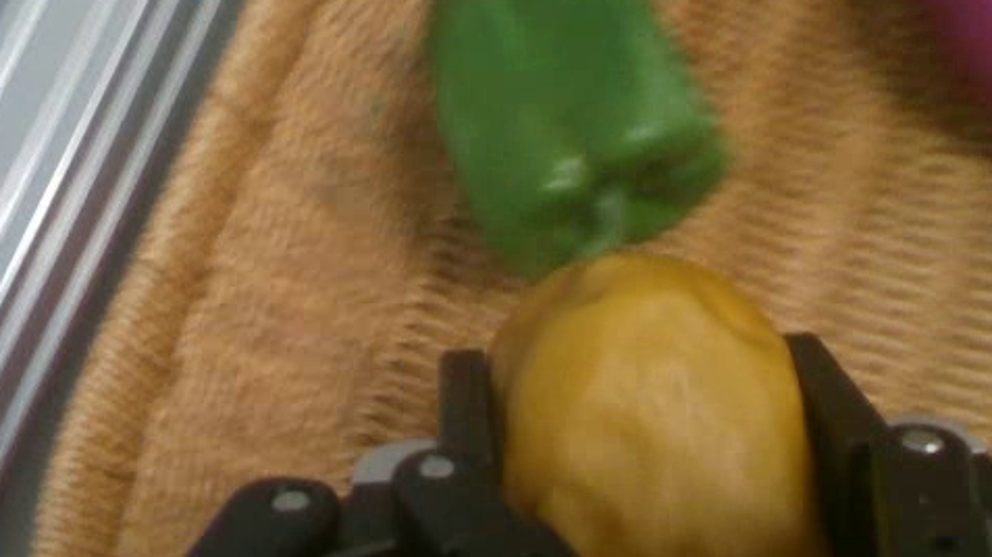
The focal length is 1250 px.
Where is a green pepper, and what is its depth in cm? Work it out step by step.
Position in the image: (581, 136)
Edge pixels: (451, 157), (671, 39)
Apparent size = √((671 - 451)² + (157 - 39)²) = 250 px
Actual size ≈ 6.1 cm
Depth = focal length × actual size / apparent size = 1250 × 6.1 / 250 = 30.5 cm
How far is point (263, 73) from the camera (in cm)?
33.0
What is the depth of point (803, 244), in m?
0.34
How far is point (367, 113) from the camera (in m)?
0.35
